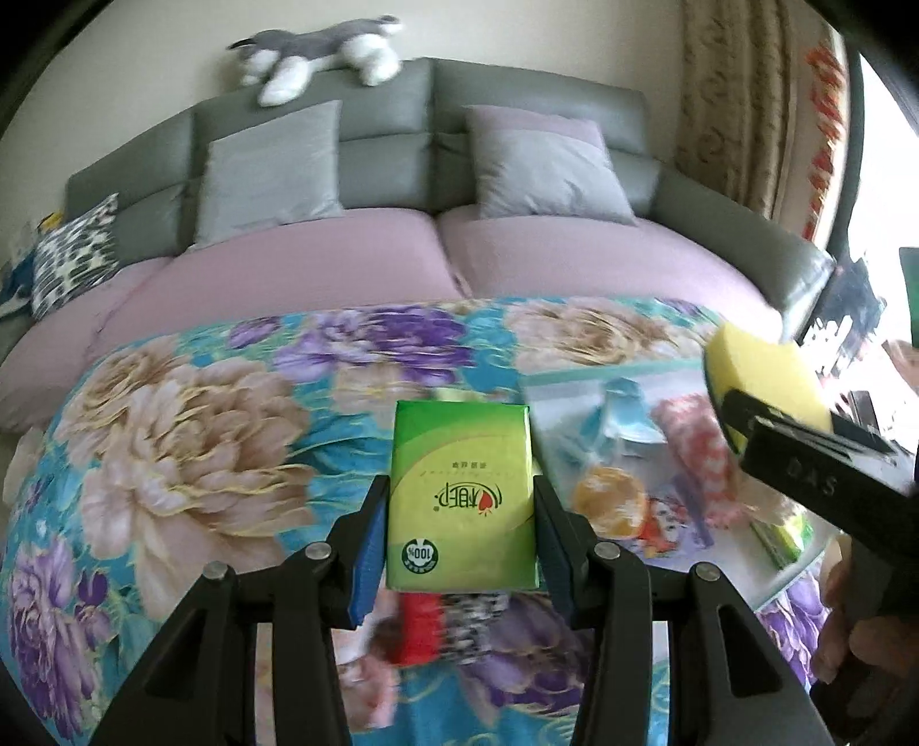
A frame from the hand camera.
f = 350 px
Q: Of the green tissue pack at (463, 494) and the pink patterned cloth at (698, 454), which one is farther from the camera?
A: pink patterned cloth
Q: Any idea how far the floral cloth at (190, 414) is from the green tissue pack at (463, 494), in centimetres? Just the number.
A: 31.1
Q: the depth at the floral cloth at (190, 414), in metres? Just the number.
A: 0.271
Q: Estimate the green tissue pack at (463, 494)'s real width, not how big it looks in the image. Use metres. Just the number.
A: 0.044
